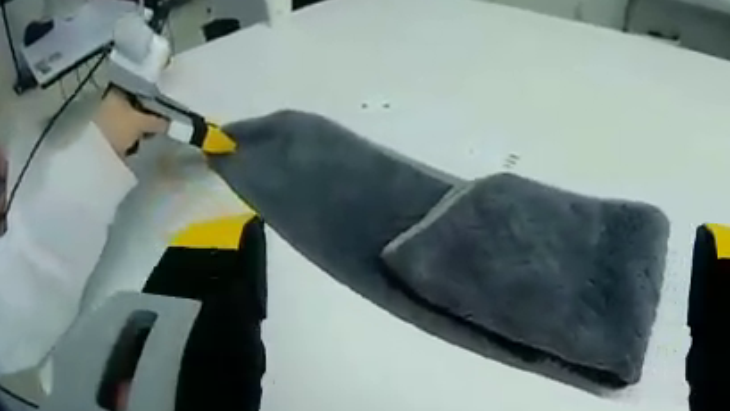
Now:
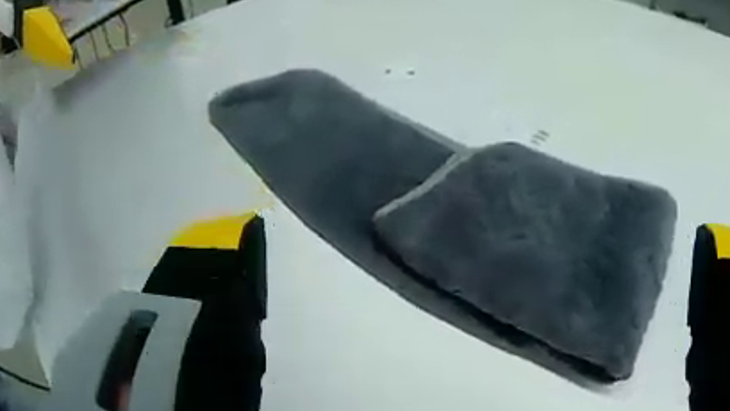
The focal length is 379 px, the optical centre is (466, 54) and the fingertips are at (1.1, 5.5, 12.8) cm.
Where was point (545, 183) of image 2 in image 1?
[542, 210]
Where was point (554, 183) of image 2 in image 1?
[551, 210]
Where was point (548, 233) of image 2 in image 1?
[550, 256]
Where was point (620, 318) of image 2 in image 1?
[624, 329]
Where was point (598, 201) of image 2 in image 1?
[594, 223]
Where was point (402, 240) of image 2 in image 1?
[413, 274]
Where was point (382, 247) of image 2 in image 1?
[395, 282]
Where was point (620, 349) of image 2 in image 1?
[627, 356]
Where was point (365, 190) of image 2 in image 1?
[369, 227]
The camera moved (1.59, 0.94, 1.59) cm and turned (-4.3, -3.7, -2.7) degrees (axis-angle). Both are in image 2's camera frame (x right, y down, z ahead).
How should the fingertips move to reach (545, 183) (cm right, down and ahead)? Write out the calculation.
Same point in image 1: (542, 210)
Lens distortion: too large to triangulate
Estimated depth ≈ 32.5 cm
Right of the camera ≈ 7.1 cm
Down from the camera ≈ 11.6 cm
Offset = (right, down, depth) - fingertips = (7.1, 11.6, 32.5) - (1.1, 5.5, 12.8) = (6.0, 6.1, 19.7) cm
Between the fingers? no
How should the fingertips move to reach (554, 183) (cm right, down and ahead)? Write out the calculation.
Same point in image 1: (551, 210)
Lens distortion: too large to triangulate
Estimated depth ≈ 32.5 cm
Right of the camera ≈ 8.0 cm
Down from the camera ≈ 11.7 cm
Offset = (right, down, depth) - fingertips = (8.0, 11.7, 32.5) - (1.1, 5.5, 12.8) = (6.9, 6.2, 19.7) cm
Between the fingers? no
